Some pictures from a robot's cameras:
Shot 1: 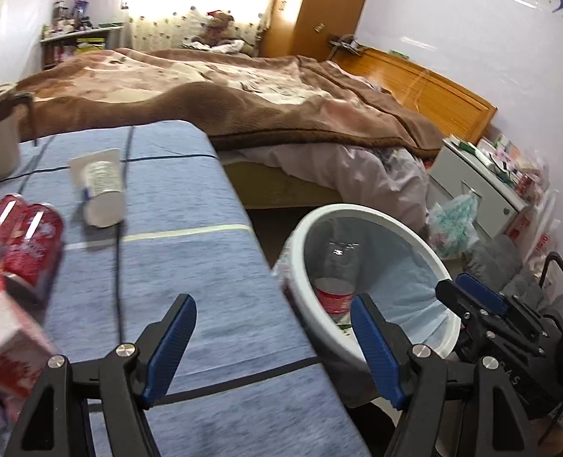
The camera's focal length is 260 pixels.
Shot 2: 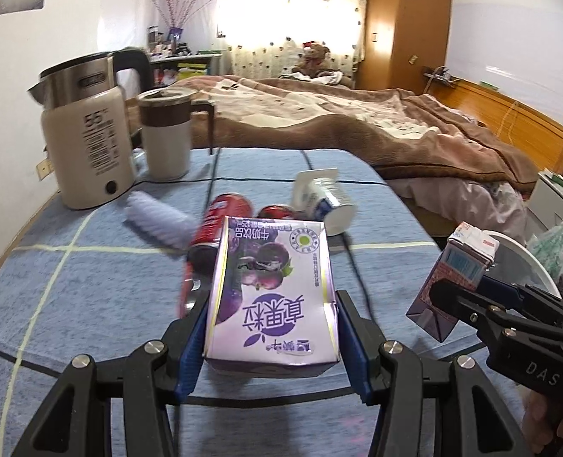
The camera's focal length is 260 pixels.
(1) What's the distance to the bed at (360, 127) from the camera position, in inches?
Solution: 26.5 inches
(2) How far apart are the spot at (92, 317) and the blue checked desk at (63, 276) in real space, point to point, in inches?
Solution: 3.0 inches
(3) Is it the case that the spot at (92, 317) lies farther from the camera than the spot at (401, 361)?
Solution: yes
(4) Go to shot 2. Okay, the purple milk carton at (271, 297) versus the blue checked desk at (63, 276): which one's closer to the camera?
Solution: the purple milk carton
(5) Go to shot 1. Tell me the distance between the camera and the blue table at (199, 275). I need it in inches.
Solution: 8.7 inches
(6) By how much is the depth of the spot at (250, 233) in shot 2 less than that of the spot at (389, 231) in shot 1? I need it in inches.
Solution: 9.9 inches
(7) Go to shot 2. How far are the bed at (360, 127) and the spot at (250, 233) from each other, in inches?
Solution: 26.2 inches
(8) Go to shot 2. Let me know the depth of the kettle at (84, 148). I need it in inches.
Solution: 10.4 inches
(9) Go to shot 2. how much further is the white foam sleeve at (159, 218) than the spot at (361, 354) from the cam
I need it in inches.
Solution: 7.3 inches
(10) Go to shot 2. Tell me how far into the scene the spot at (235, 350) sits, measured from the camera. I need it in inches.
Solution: 3.3 inches
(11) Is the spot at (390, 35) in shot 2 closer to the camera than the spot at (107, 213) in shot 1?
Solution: no
